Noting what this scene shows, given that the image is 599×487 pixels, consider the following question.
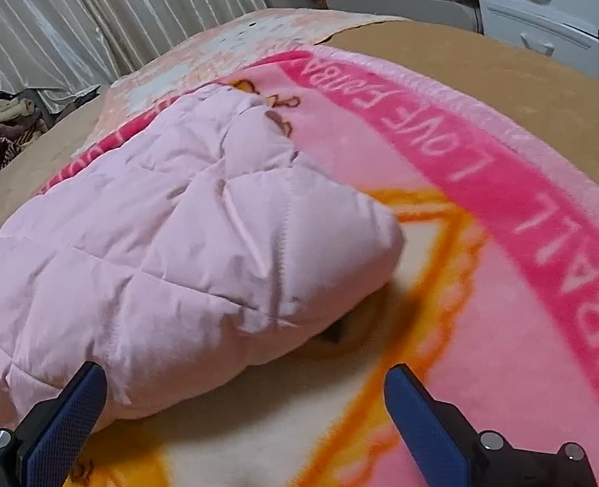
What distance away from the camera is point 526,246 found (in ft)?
0.617

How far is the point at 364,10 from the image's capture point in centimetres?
153.5

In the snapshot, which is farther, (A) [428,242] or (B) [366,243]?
(A) [428,242]

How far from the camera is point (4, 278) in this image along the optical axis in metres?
0.162

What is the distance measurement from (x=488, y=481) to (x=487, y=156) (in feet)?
0.850

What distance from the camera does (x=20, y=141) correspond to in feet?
5.210

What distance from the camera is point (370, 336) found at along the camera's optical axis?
0.615 ft

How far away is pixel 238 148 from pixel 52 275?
13.3 centimetres

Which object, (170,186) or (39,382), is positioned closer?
(39,382)

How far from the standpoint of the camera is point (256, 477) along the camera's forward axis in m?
0.149

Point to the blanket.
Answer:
[557, 268]

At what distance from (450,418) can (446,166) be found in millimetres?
223

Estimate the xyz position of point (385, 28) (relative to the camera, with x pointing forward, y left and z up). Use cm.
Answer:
(57.7, -18.8, 42.9)

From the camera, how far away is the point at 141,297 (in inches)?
5.59

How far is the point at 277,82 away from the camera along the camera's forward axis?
1.526 ft

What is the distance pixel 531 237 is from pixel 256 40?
84.2 centimetres

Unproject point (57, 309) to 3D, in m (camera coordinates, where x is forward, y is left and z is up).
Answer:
(0.143, 0.124, -0.033)

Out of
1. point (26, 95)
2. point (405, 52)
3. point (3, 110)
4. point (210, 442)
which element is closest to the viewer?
point (210, 442)
